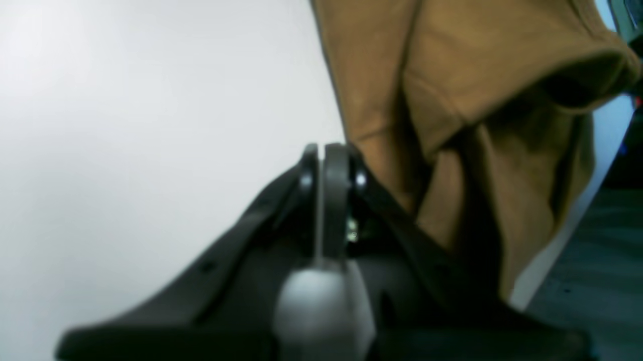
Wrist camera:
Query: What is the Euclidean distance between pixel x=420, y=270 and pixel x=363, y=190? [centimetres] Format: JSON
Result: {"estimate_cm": 3.6}
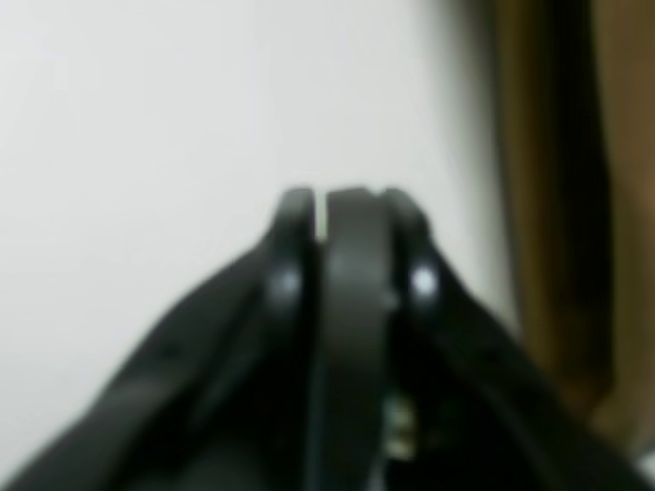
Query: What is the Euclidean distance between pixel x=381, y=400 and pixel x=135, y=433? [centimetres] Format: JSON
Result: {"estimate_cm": 3.5}
